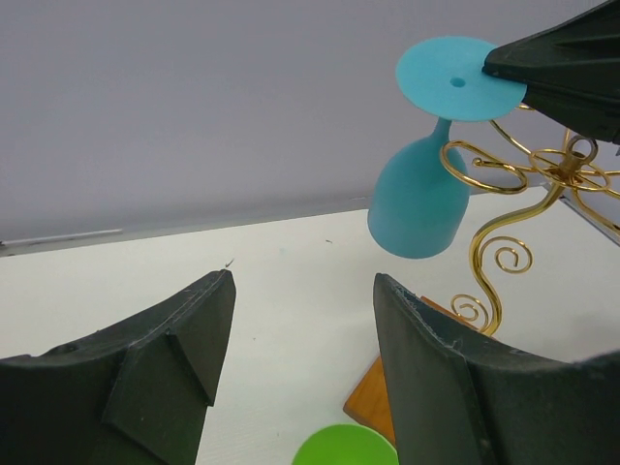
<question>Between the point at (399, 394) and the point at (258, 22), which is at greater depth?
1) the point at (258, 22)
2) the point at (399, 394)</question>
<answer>1</answer>
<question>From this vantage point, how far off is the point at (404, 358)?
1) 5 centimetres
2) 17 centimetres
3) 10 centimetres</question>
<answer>3</answer>
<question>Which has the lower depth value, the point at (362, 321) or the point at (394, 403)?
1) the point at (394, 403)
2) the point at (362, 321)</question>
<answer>1</answer>
